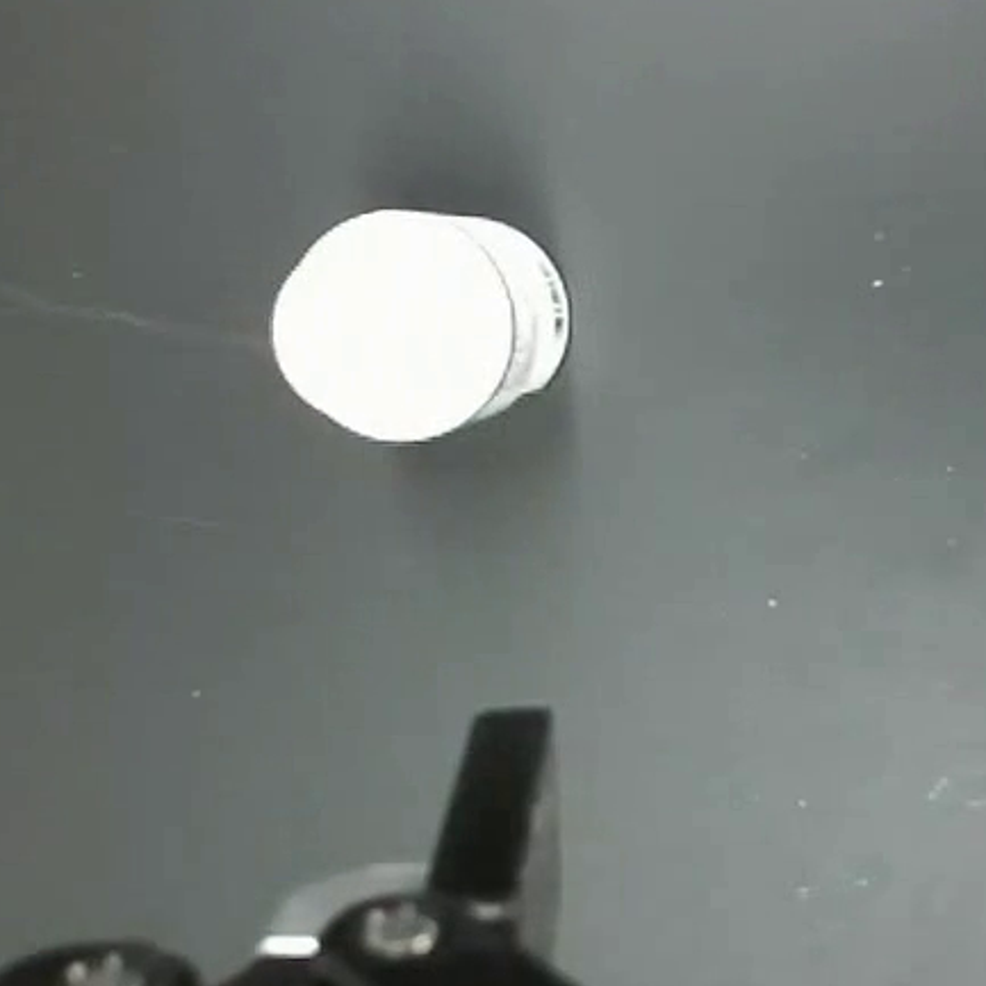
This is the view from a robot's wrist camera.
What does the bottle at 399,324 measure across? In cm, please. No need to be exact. Approx. 6 cm.
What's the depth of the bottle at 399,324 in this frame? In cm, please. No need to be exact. Approx. 41 cm.
